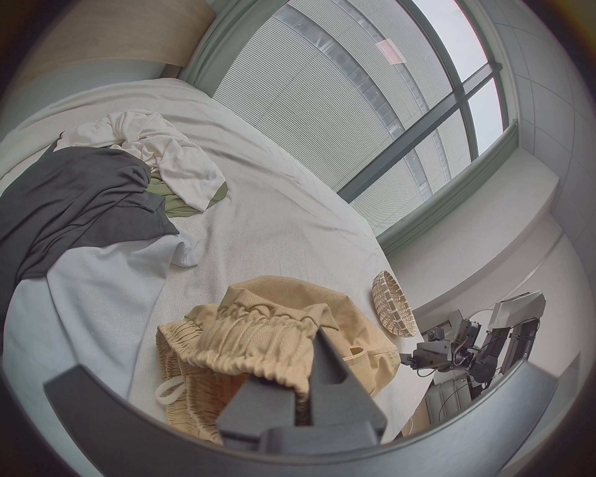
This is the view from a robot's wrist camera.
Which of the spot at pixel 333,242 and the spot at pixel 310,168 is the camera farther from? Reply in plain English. Of the spot at pixel 333,242 and the spot at pixel 310,168, the more distant from the viewpoint is the spot at pixel 310,168.
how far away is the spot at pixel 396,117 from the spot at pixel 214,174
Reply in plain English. The spot at pixel 396,117 lies at a distance from the spot at pixel 214,174 of about 1508 mm.
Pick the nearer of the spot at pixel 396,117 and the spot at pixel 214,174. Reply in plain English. Between the spot at pixel 396,117 and the spot at pixel 214,174, the lens is nearest to the spot at pixel 214,174.
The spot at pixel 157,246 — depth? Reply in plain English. Looking through the camera, the spot at pixel 157,246 is about 157 mm away.
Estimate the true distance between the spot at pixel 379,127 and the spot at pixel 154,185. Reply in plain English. distance from the spot at pixel 379,127 to the spot at pixel 154,185 is roughly 1514 mm
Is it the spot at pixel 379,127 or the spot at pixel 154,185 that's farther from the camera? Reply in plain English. Comparing how far the spot at pixel 379,127 and the spot at pixel 154,185 are from the camera, the farther is the spot at pixel 379,127.
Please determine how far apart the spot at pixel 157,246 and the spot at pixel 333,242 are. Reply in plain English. Between the spot at pixel 157,246 and the spot at pixel 333,242, the distance is 538 mm.
